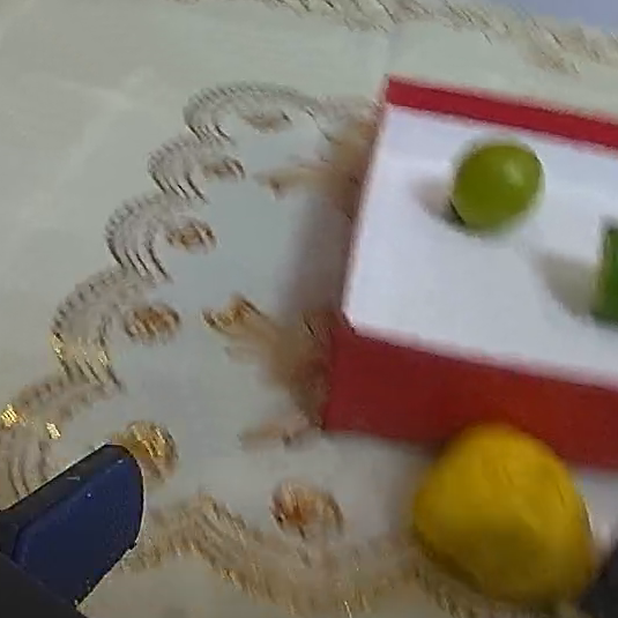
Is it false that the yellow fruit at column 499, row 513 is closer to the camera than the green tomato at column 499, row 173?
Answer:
No.
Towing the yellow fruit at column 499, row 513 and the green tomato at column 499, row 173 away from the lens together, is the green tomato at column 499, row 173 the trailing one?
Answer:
No.
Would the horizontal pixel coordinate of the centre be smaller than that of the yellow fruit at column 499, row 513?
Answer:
Yes.
